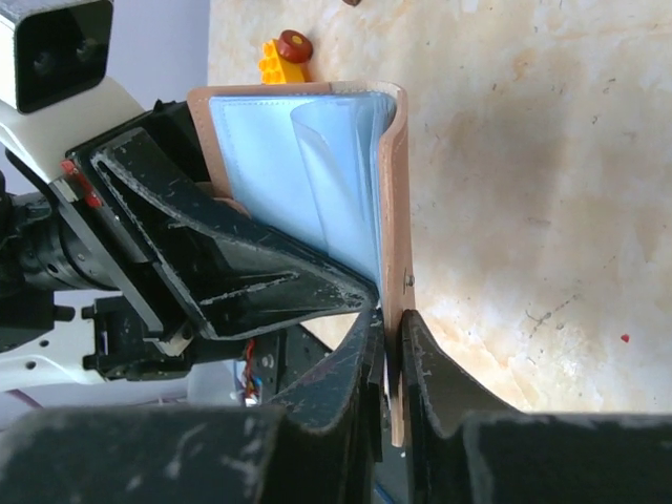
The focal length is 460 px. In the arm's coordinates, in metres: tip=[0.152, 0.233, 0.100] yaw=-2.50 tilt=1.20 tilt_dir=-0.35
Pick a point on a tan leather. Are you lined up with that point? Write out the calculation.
Tan leather: at (393, 307)
Where the gripper would land if lowered straight down: (558, 305)
Gap right in the picture ≈ 0.013 m, after correcting for the viewing angle (in raw pixels, the point is left of the landing spot)
Gap up in the picture ≈ 0.005 m
Picture right, in the arm's axes = (cos(yaw), sin(yaw)) = (cos(-2.50), sin(-2.50)) = (-0.801, -0.598)
Picture up, in the arm's axes = (-sin(yaw), cos(yaw)) = (0.598, -0.801)
Move = gap right * picture right + gap up * picture up = 0.013 * (-0.801, -0.598) + 0.005 * (0.598, -0.801) = (-0.007, -0.012) m
Target = tip + move = (0.152, 0.233) + (-0.007, -0.012) = (0.145, 0.221) m
Length of the move = sqrt((-0.007)^2 + (-0.012)^2) = 0.014 m
Lined up (within 0.02 m)? 0.014 < 0.02, so yes
